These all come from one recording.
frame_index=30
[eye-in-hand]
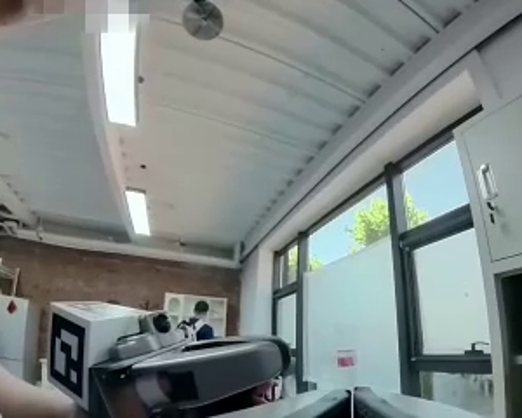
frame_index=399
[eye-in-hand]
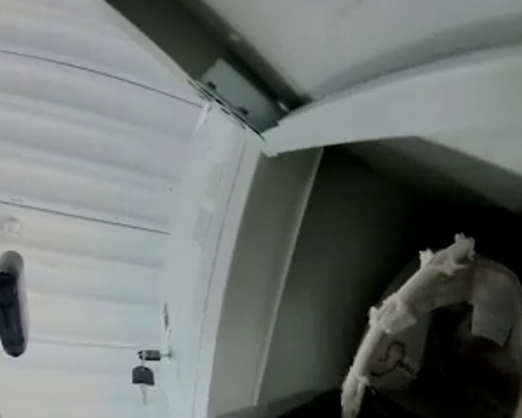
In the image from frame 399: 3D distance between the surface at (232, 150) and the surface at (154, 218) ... 1.5 m.
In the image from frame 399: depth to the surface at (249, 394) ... 0.1 m.
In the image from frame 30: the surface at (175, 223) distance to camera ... 4.3 m.
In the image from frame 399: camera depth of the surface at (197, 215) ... 0.2 m.
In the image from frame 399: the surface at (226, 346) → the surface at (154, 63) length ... 1.7 m.
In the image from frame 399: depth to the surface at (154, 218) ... 1.5 m.
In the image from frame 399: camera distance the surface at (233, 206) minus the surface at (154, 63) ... -1.3 m.
